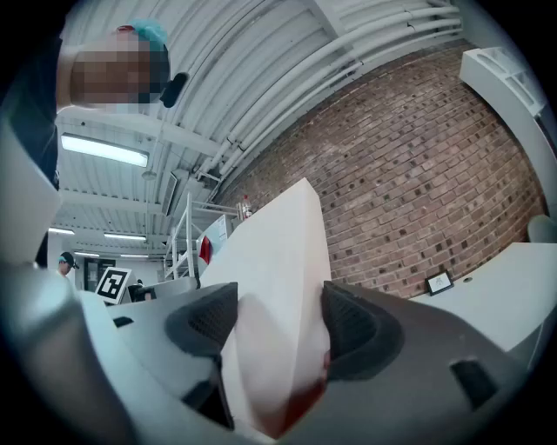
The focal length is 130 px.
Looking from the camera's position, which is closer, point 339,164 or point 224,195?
point 339,164

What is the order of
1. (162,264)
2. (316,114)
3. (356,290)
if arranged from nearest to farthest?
(356,290) → (316,114) → (162,264)

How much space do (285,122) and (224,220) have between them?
126.0cm

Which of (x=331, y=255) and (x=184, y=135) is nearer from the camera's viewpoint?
(x=331, y=255)

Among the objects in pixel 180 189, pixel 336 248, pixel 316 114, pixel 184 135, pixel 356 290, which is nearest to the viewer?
pixel 356 290

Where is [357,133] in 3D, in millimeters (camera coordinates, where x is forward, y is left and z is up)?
(814, -607, 674)

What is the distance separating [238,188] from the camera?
1.708 m

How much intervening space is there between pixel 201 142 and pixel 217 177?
51.9cm

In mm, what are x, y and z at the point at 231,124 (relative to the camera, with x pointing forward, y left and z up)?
(1339, 567, 1168)

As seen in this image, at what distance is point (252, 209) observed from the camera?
1475 mm

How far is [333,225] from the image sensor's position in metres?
0.900

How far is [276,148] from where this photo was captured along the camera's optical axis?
1345 millimetres

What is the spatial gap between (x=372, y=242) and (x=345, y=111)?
1.092 m

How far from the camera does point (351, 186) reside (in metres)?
0.842

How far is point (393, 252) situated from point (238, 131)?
5.363 ft

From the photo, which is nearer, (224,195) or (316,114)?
(316,114)

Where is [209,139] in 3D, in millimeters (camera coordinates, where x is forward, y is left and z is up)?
(1428, 898, 1053)

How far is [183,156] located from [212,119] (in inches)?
27.98

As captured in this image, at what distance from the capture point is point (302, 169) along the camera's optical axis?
1.110 metres

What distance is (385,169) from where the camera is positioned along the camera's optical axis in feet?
2.284

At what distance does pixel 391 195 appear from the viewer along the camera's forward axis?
670 mm

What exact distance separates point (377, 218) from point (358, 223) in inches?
5.05

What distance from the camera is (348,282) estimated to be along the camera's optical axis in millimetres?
785
